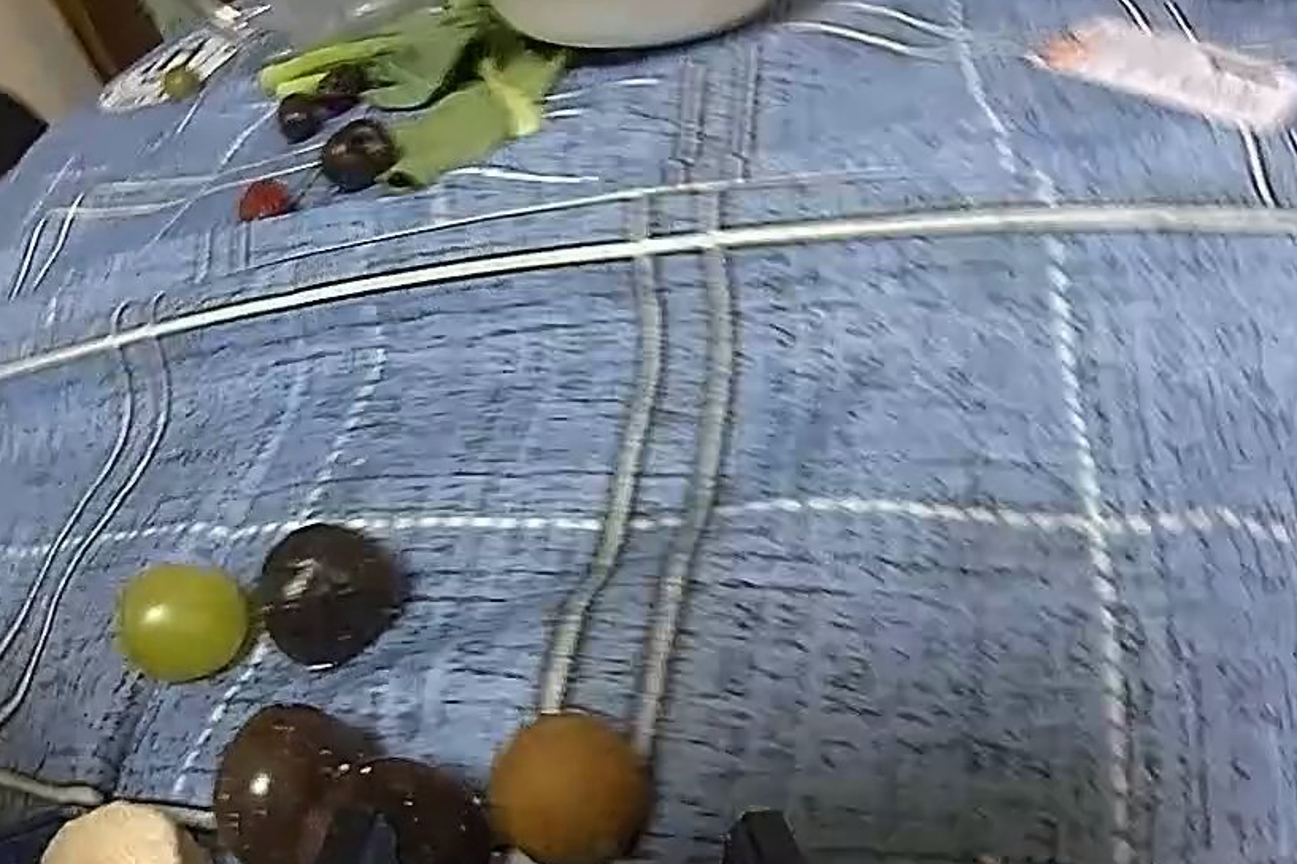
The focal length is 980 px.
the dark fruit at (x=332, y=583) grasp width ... 1.0 inches
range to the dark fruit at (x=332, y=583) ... 6.8 inches
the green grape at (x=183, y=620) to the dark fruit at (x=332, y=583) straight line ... 1.4 inches
